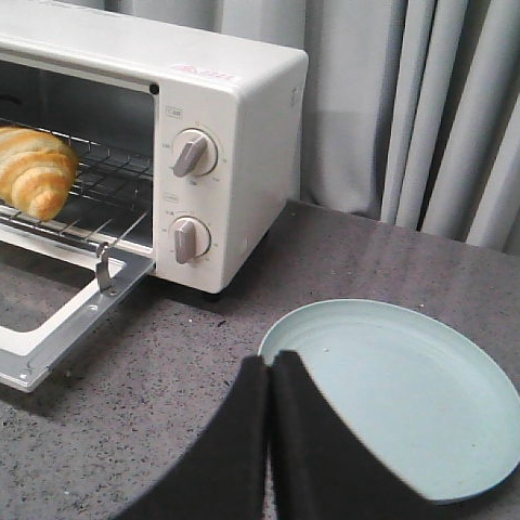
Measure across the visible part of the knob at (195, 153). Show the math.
True size ≈ 3.6 cm
Edges: (195, 129), (195, 176)
Size in the image = 176 - 129 = 47 px
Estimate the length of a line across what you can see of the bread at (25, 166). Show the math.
True size ≈ 7.0 cm
Edges: (6, 202), (44, 132)
Size in the image = √((44 - 6)² + (202 - 132)²) = 80 px
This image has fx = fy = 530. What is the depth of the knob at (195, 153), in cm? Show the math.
Depth = focal length · true size / size in the image = 530 · 3.6 / 47 = 40.6 cm
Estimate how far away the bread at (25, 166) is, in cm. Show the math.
Depth = focal length · true size / size in the image = 530 · 7.0 / 80 = 46.4 cm
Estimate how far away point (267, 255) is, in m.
0.596
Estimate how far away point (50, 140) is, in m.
0.473
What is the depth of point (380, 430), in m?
0.390
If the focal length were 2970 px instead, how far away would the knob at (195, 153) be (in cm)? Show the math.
Depth = focal length · true size / size in the image = 2970 · 3.6 / 47 = 227.5 cm
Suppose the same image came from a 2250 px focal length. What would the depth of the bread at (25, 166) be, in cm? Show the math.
Depth = focal length · true size / size in the image = 2250 · 7.0 / 80 = 196.9 cm
